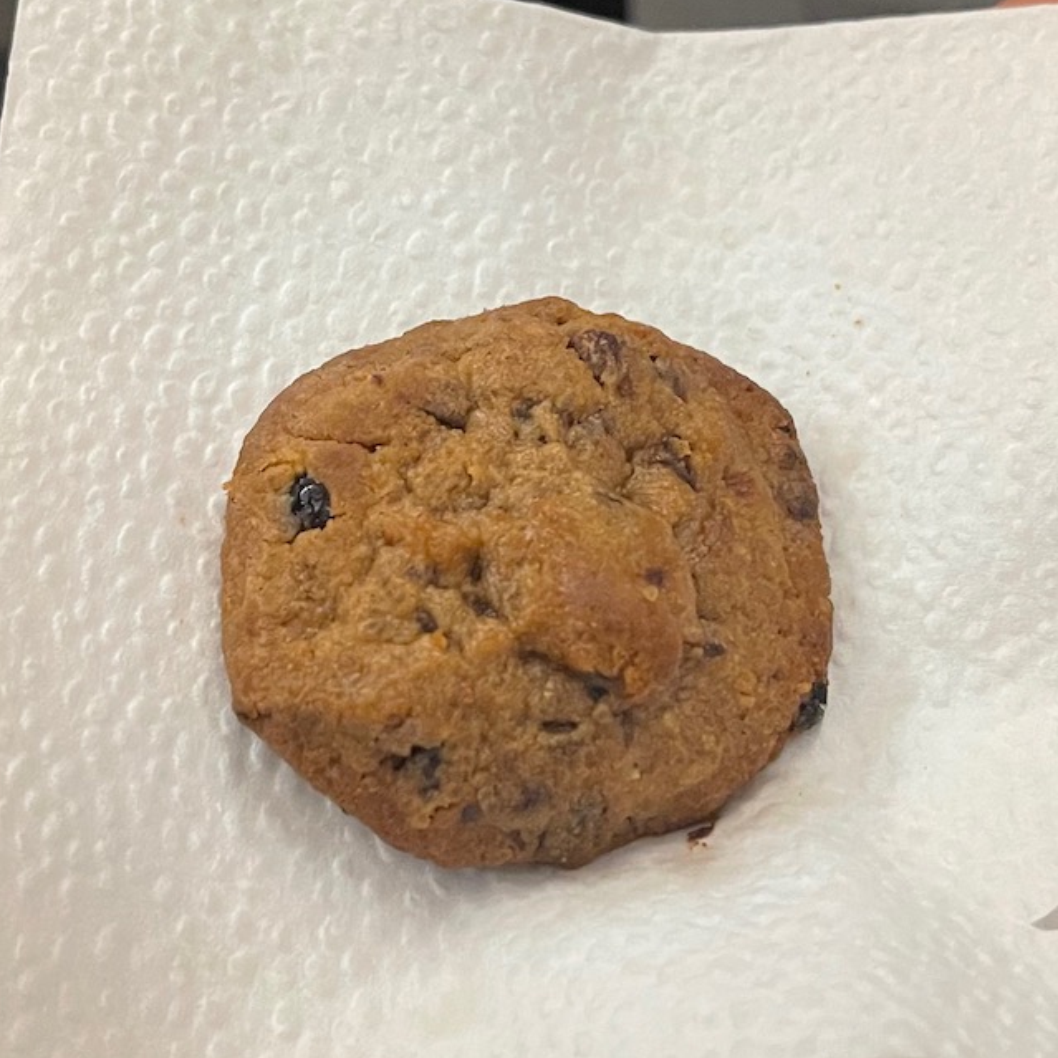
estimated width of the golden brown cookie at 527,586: 0.052 metres
